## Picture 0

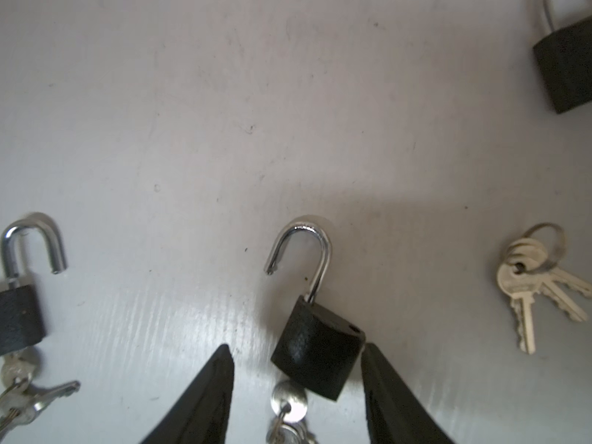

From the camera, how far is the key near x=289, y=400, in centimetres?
11.5 cm
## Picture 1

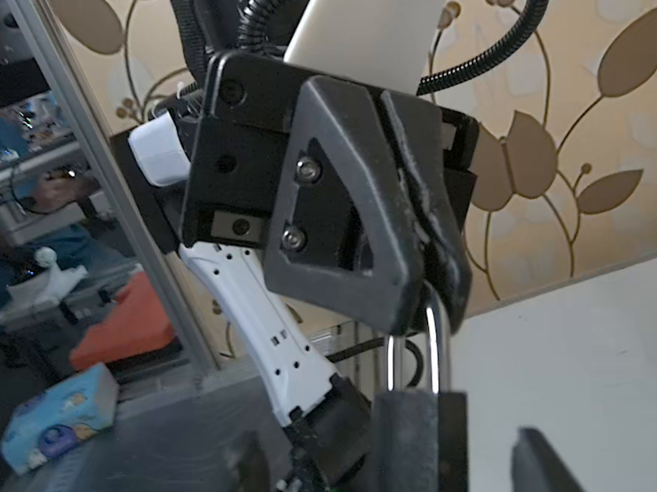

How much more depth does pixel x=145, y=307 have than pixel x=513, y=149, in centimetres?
32.5 cm
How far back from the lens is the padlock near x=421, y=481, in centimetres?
10.0 cm
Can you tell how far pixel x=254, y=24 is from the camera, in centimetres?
21.9 cm
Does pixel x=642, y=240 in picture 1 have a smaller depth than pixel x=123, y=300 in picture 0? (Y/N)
N
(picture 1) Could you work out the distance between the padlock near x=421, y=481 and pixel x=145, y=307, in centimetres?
102.6 cm
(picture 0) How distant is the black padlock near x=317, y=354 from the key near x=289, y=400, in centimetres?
3.1 cm
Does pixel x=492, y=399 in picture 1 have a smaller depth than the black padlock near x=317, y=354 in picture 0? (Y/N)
N
